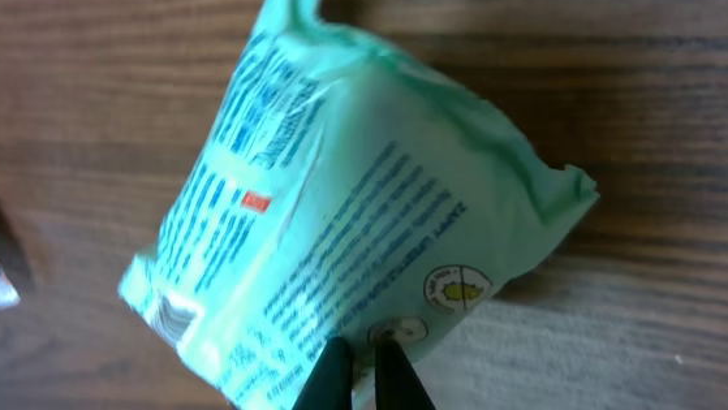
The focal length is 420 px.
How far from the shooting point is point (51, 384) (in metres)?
0.209

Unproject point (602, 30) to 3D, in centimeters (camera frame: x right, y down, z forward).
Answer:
(4.6, -3.3, 7.9)

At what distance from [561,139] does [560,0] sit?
0.089ft

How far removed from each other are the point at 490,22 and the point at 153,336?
0.159m

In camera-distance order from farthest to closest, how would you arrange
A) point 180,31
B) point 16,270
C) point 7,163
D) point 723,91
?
point 16,270
point 7,163
point 180,31
point 723,91

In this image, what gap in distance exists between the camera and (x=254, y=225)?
8.9 cm

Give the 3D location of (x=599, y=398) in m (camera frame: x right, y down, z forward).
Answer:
(0.058, 0.047, 0.100)

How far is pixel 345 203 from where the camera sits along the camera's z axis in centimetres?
8.0

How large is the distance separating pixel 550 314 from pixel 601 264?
0.017m

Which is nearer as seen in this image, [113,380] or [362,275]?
[362,275]

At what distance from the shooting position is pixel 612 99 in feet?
0.267

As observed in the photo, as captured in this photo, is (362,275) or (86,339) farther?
(86,339)

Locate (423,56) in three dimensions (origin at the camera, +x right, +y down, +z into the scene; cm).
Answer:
(1.3, -3.3, 9.3)

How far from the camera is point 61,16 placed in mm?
132

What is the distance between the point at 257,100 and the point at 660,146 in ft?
0.268

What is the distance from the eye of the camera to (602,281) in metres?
0.092

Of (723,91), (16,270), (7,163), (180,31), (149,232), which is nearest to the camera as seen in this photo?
(723,91)

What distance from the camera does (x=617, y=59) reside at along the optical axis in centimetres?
7.9

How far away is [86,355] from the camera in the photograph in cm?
18.8

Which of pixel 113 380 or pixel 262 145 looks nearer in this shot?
pixel 262 145

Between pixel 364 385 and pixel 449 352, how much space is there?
0.034 meters

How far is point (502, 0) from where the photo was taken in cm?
8.4
